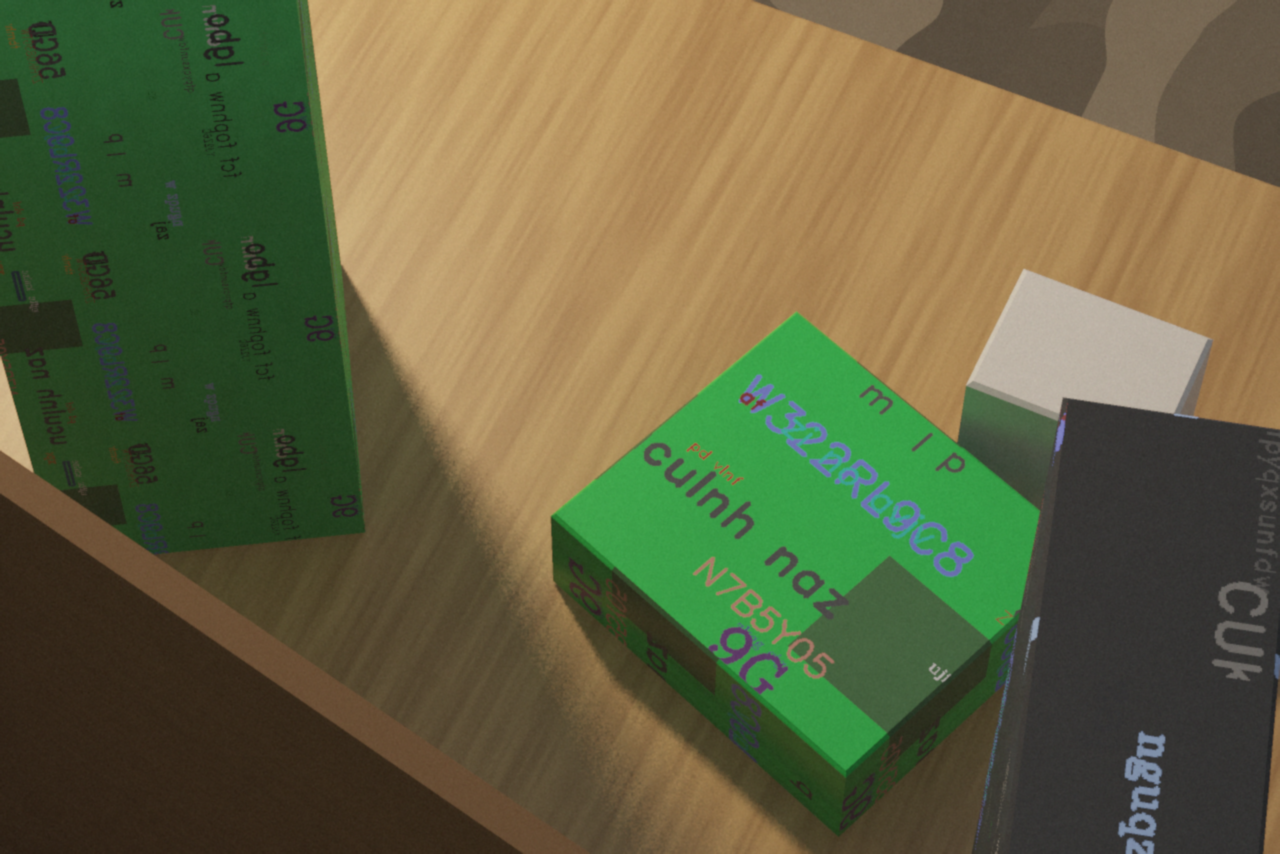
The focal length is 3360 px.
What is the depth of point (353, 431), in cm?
67.4
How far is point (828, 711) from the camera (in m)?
0.642
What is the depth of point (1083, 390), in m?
0.665
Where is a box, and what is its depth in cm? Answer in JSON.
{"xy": [807, 569], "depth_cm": 65.9}
